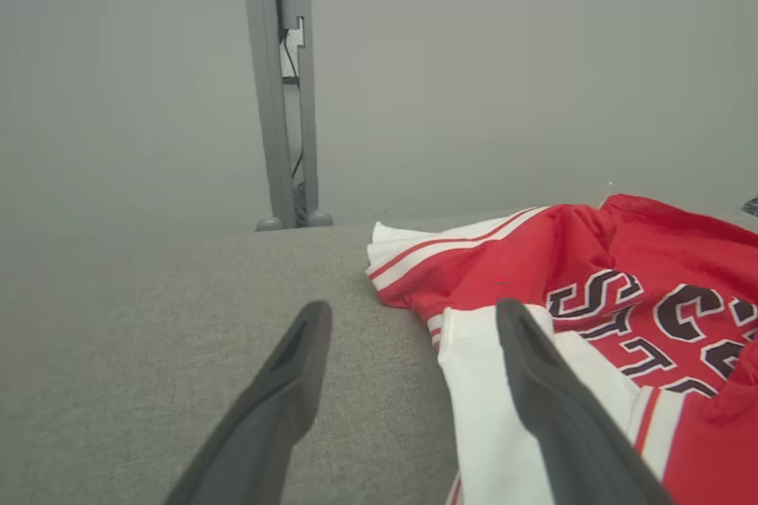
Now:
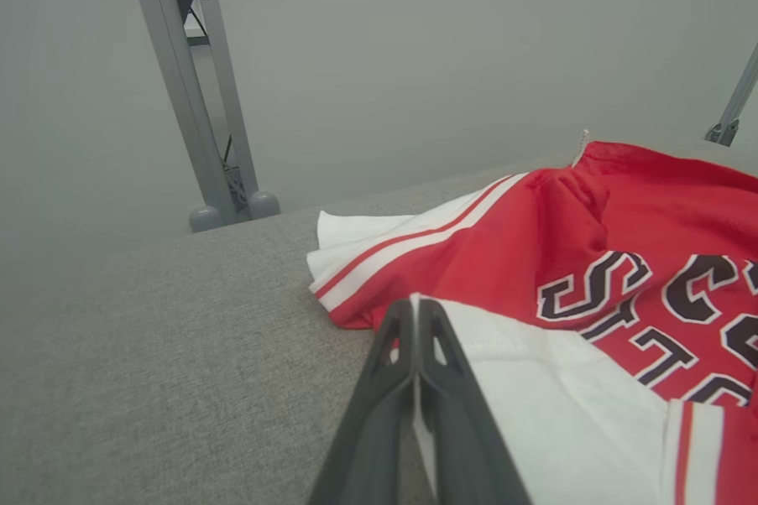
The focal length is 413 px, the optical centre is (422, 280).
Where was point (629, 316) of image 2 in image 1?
[622, 327]
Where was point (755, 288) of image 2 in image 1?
[739, 320]
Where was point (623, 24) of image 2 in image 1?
[663, 99]
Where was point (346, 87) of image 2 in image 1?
[407, 130]
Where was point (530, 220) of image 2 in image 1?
[547, 239]
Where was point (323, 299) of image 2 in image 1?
[375, 280]
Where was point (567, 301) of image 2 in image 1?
[570, 305]
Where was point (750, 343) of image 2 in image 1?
[726, 361]
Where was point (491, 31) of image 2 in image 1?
[540, 95]
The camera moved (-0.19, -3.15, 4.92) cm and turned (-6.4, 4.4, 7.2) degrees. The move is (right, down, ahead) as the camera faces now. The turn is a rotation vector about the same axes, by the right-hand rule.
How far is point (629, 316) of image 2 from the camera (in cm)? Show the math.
Same point in image 1: (622, 327)
Lens distortion: small
Without the rotation = (622, 327) rotated by (6.4, -4.4, -7.2) degrees = (585, 257)
Disparity in y = 257 - 316 = -59 px
Pixels from centre = 257 - 280 = -23 px
Depth = (focal length * move down - pixels from centre * move ahead) / disparity = (413 * (-3.15) - (-23) * 4.92) / (-59) = (-1300.95 - (-113.16)) / (-59) = -1187.79 / (-59) = 20.1 cm
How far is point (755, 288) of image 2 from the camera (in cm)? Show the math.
Same point in image 1: (739, 320)
Lens distortion: too large to triangulate
Depth by eye ~ 21.5 cm
